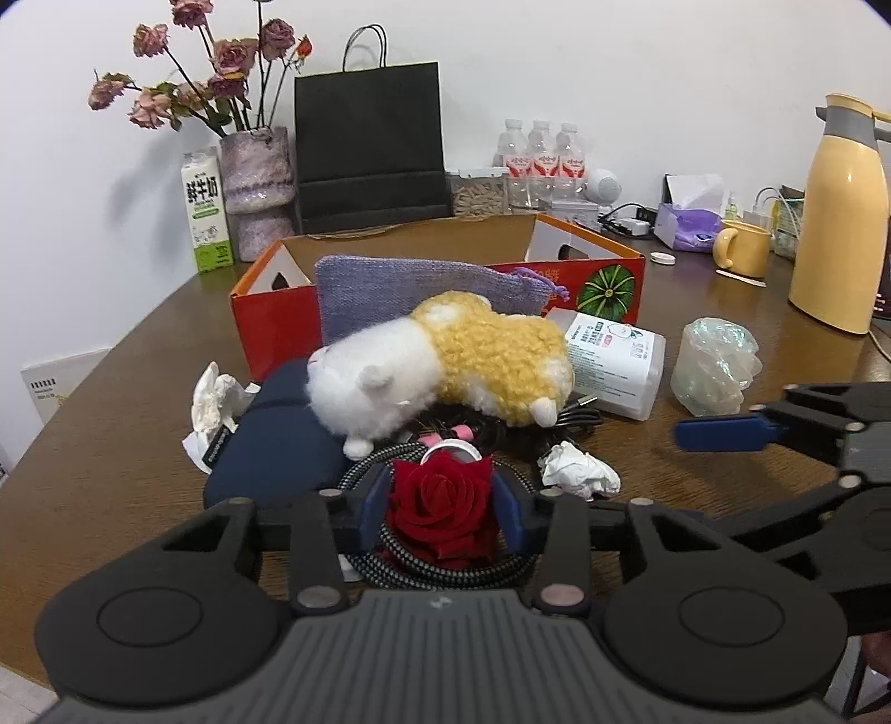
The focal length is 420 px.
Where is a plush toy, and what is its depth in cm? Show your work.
Pixel: (440, 357)
Endpoints: (306, 391), (566, 347)
Apparent size = sqrt((566 - 306)^2 + (391 - 347)^2) = 264 px
Physical size ≈ 12.8 cm
Depth = focal length * physical size / apparent size = 420 * 12.8 / 264 = 20.4 cm
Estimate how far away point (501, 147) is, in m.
0.74
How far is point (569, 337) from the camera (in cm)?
24.4
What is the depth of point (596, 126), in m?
0.75
